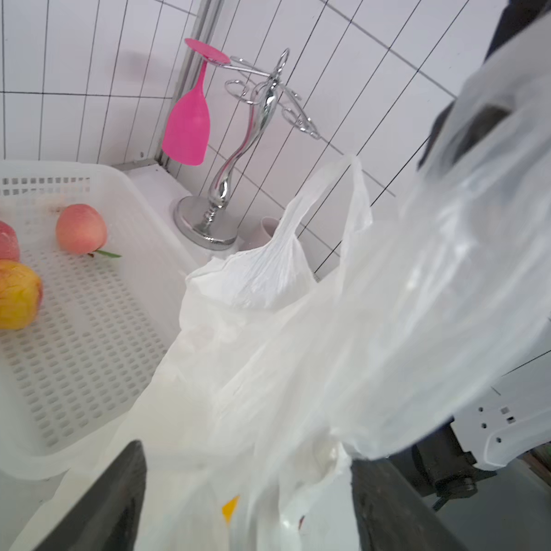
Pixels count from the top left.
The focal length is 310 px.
How far forward is the peach located at (5, 289), measured from the fingertips along where the gripper points? No need to be exact.
221mm
Could you tell me how far to the left or right the white basket located at (48, 379) is from the fingers? No need to be exact.
211mm to the left
I need the approach-axis distance from the fingertips to the white basket located at (48, 379). No need to be exact.
197mm
Sideways adjustment for the peach located at (5, 289)? No need to be exact.
243mm to the left
